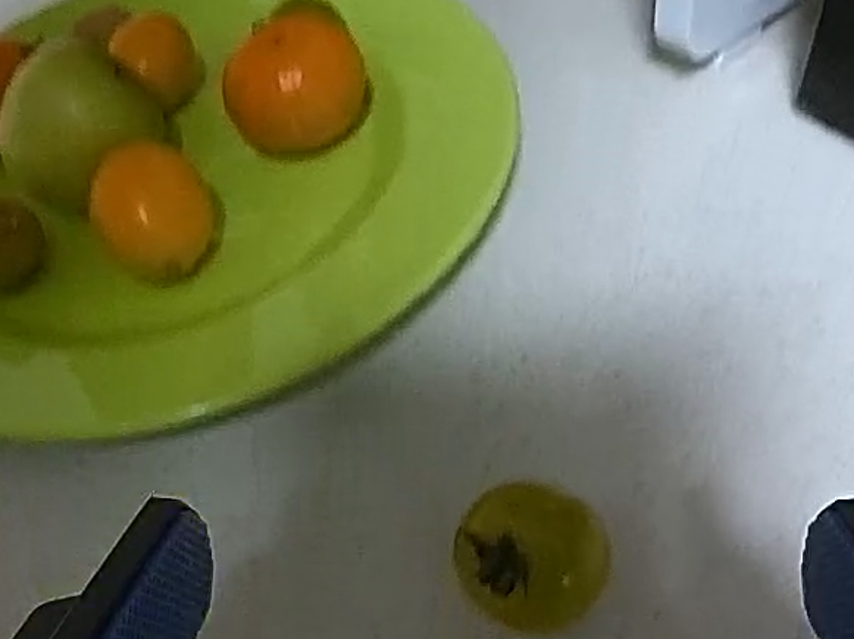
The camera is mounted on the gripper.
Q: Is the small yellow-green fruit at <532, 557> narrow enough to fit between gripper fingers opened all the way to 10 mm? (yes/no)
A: no
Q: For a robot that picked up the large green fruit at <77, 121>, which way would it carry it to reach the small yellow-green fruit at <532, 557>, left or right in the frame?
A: right
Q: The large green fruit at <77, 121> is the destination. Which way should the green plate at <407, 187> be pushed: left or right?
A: left
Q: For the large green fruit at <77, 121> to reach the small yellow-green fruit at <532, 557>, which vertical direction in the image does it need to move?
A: down
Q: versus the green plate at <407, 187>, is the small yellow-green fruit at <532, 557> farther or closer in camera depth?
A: closer
